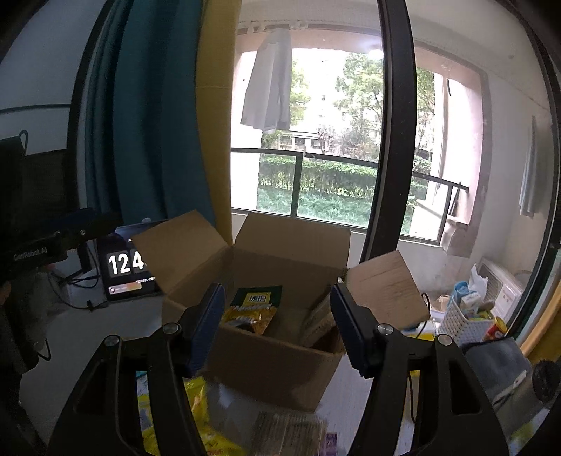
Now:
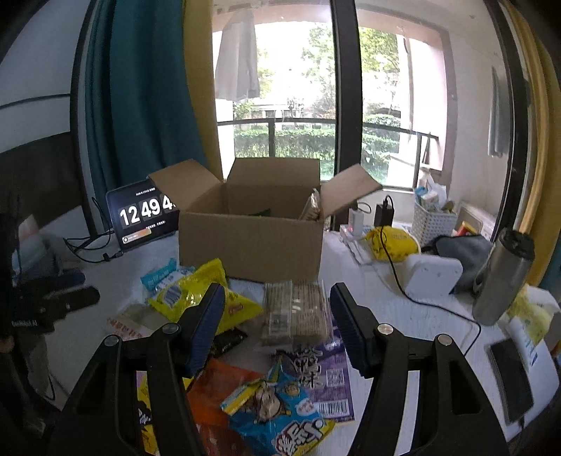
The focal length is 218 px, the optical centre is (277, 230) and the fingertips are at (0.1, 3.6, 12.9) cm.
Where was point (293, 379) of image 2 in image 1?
out of view
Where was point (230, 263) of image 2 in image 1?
[220, 372]
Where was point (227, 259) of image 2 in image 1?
[217, 369]
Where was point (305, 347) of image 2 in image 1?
out of view
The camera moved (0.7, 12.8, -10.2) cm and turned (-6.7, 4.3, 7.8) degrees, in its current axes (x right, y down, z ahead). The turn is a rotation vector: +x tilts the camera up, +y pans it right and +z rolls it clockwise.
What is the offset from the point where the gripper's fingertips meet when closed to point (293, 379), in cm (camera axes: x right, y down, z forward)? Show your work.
Same point in image 1: out of view, so can't triangulate
Estimated depth ≈ 19.3 cm
Right of the camera ≈ 1.8 cm
Down from the camera ≈ 15.8 cm
Offset = (right, down, depth) − fingertips = (1.8, 15.8, 19.3) − (0.1, 3.6, 12.9) = (1.7, 12.2, 6.4) cm
Between the fingers? no
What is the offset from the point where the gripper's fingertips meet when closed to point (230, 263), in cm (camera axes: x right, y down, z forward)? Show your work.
Same point in image 1: (220, 372)
Lens distortion: too large to triangulate
Estimated depth ≈ 37.9 cm
Right of the camera ≈ -8.4 cm
Down from the camera ≈ 5.8 cm
Offset = (right, down, depth) − fingertips = (-8.4, 5.8, 37.9) − (0.1, 3.6, 12.9) = (-8.5, 2.2, 25.0) cm
Between the fingers? no
